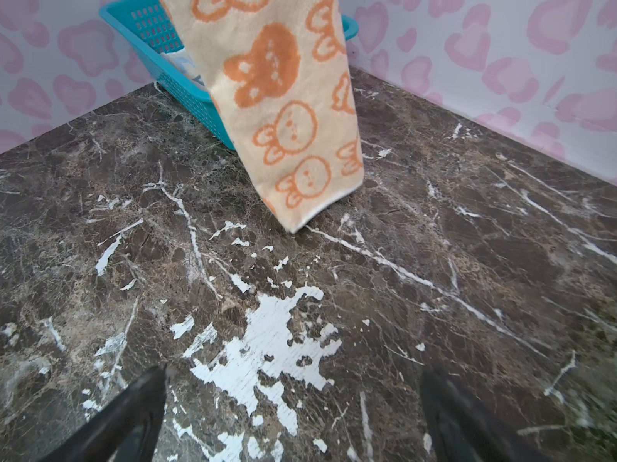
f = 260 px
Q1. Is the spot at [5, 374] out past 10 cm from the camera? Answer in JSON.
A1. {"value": true}

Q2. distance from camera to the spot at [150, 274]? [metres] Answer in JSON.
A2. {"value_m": 0.277}

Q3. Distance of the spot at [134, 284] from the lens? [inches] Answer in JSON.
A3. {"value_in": 10.6}

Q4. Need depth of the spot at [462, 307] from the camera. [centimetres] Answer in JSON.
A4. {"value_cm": 27.4}

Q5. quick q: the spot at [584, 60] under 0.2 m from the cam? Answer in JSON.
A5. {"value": false}

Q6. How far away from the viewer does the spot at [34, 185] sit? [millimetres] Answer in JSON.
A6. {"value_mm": 336}

